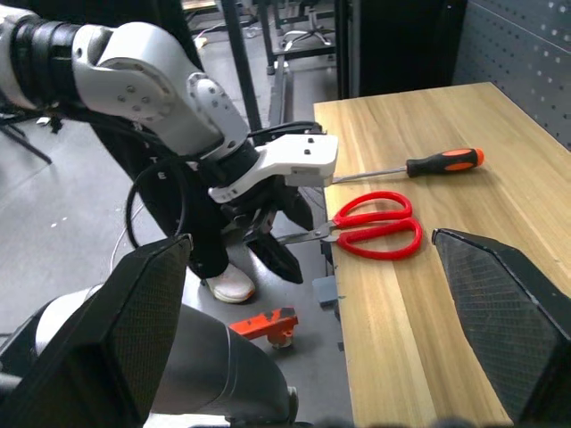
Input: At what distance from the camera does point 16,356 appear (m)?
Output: 0.246 m
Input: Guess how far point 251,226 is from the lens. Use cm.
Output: 33.1 cm
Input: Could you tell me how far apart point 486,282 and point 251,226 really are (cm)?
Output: 26.4 cm
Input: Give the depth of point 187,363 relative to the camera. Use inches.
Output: 11.7 in
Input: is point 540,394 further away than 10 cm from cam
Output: no
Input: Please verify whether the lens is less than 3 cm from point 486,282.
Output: no
